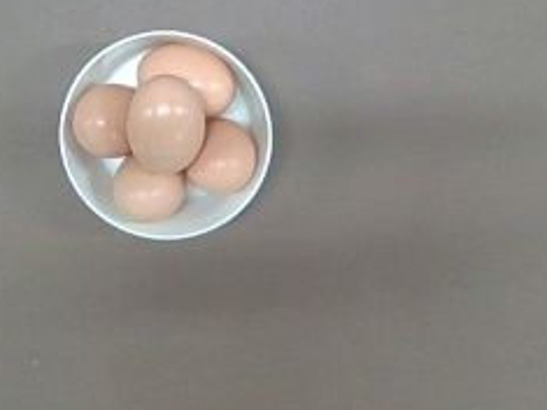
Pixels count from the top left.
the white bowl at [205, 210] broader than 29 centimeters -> No
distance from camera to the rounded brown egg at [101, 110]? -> 50.5 centimeters
